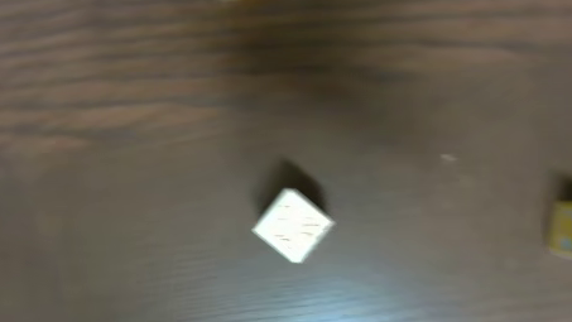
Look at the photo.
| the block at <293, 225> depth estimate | 22.1 centimetres. |
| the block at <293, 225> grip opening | 3.2 centimetres. |
